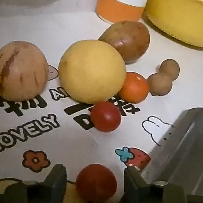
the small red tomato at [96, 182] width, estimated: 1.0 inches.
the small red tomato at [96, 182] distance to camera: 6.3 inches.
